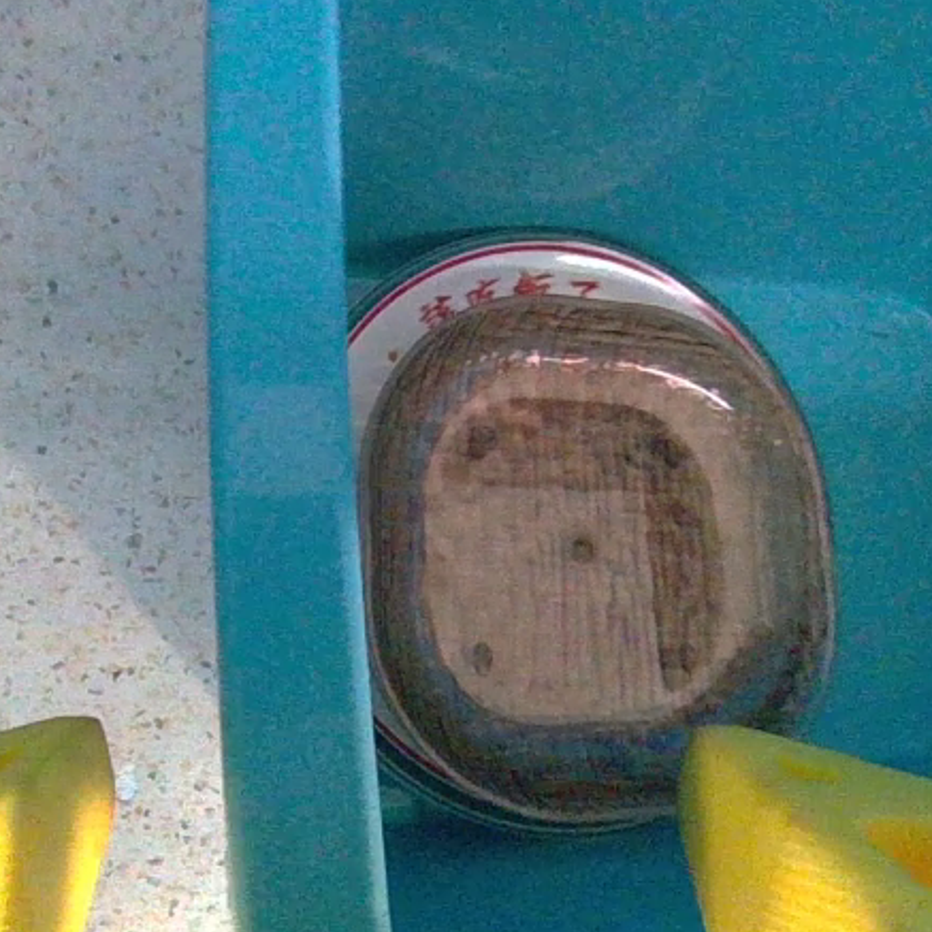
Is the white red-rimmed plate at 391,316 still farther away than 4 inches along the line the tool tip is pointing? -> yep
